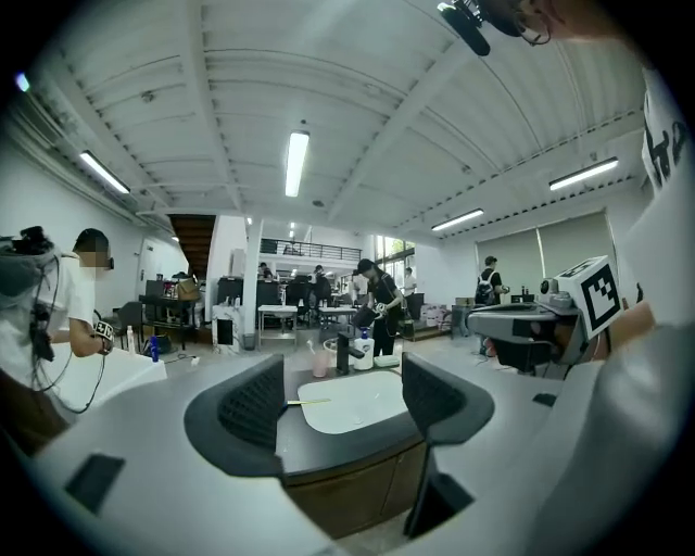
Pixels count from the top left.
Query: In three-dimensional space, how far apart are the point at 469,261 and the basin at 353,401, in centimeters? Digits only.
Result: 555
